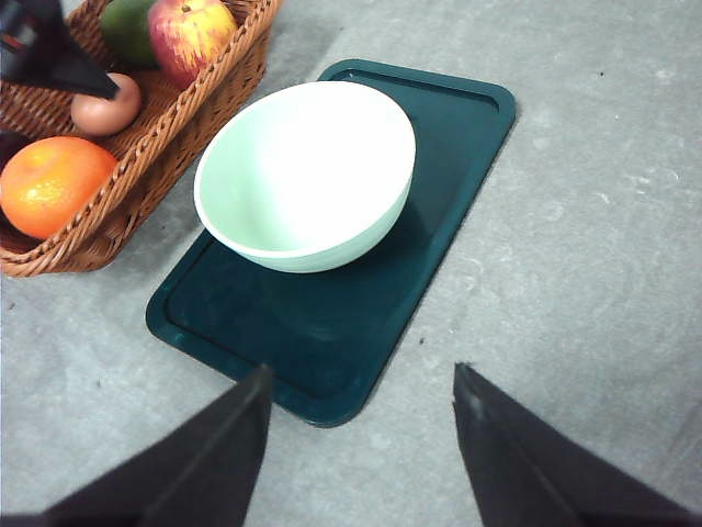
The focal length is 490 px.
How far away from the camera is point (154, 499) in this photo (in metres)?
0.070

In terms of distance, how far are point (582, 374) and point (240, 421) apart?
216mm

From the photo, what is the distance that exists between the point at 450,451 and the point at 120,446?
0.190 meters

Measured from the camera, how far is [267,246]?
310 millimetres

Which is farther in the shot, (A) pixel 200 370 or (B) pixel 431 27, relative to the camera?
(B) pixel 431 27

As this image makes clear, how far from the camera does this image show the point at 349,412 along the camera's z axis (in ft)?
0.875

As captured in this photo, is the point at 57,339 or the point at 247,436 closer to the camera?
the point at 247,436

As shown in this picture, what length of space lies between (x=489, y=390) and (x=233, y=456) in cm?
5.5

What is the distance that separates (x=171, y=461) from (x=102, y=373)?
27.6 centimetres

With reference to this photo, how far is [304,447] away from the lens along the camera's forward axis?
269 mm

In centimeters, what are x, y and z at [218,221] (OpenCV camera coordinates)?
(-8.0, -2.3, 28.0)

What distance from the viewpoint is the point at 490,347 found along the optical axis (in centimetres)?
27.7

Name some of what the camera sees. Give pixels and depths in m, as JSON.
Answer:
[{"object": "orange", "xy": [49, 184], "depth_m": 0.319}]

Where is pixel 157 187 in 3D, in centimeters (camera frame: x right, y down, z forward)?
(-15.0, -5.5, 36.8)

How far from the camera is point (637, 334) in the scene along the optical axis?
0.264m

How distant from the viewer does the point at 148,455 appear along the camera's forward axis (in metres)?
0.083

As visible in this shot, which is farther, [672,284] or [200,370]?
[200,370]

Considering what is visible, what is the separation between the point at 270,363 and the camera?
0.965 ft
